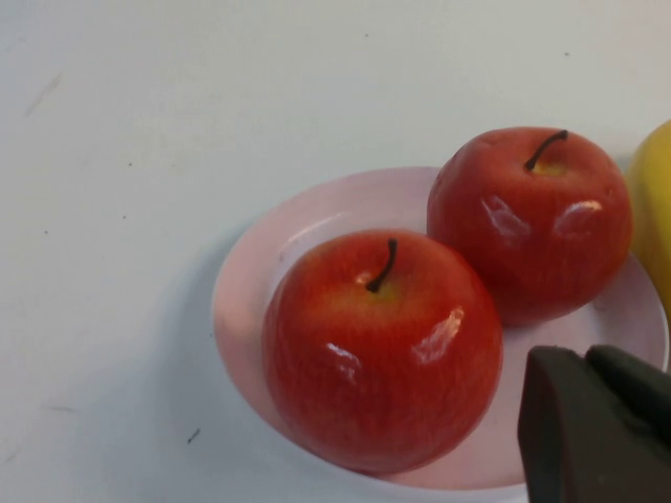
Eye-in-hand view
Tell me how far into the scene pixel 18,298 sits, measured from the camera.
approximately 29.6 cm
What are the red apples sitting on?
They're sitting on a pale pink plate.
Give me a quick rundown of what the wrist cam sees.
Two shiny red apples, probably fake, are together on a light-coloured surface, with a pale pink plate under them. Part of something yellow shows at the right edge. A dark gripper finger pokes in at the bottom right.
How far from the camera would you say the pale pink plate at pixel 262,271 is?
approximately 29.6 cm
